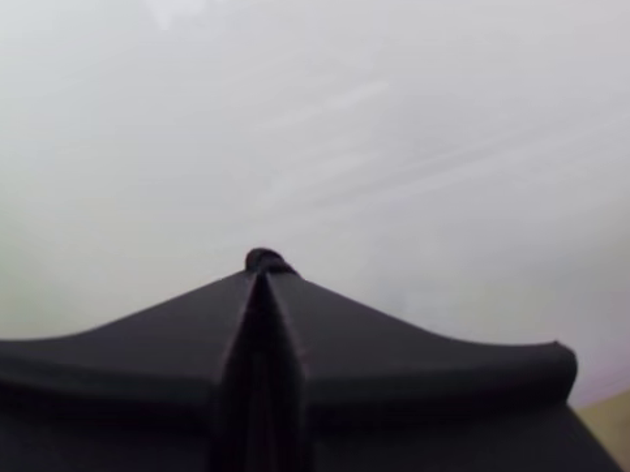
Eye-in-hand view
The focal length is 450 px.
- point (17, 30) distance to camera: 0.34 m
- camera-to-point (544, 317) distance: 0.47 m
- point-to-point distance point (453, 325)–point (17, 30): 0.57 m
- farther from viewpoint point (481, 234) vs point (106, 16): Point (481, 234)
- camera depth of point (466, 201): 0.40 m
